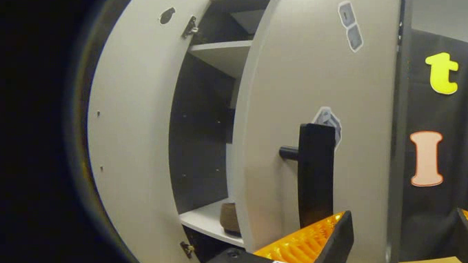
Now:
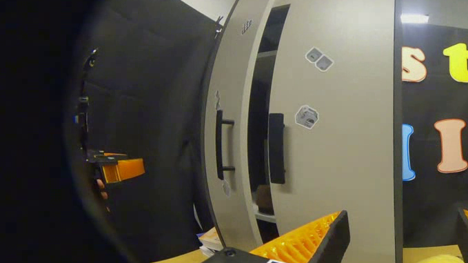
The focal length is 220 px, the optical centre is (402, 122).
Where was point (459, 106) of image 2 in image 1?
[437, 118]
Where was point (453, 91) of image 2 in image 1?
[432, 102]
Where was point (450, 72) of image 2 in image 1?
[431, 81]
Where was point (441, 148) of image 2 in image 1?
[416, 160]
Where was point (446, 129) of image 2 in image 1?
[423, 141]
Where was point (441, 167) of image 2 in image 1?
[415, 180]
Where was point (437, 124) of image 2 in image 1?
[413, 136]
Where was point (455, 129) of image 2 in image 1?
[431, 142]
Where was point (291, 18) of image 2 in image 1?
[280, 2]
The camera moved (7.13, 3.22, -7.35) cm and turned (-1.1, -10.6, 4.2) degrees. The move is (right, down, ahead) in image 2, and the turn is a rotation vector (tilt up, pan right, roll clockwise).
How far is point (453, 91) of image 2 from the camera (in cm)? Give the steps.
In image 1: (432, 102)
Lens distortion: too large to triangulate
Depth by eye: about 112.8 cm
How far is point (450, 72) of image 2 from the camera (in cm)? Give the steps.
In image 1: (431, 81)
Lens distortion: too large to triangulate
Depth by eye: about 114.2 cm
